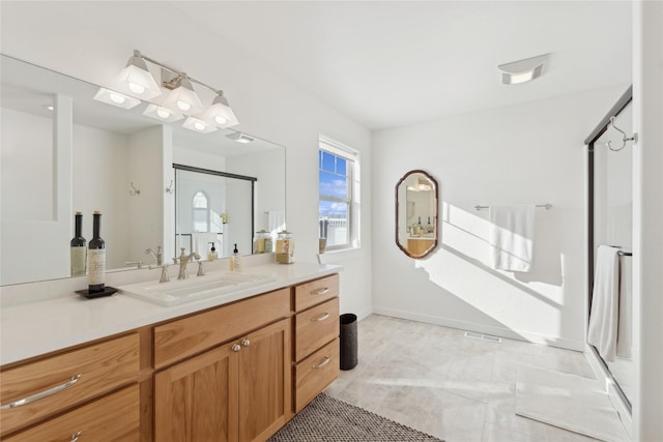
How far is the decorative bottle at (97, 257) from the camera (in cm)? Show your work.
Edge pixels: (96, 211), (96, 292)
Physical span ≈ 35.1 cm
Span in the image = 292 - 211 = 81 px
Focal length ≈ 290 px
Depth = focal length · physical span / span in the image = 290 · 35.1 / 81 = 125.7 cm
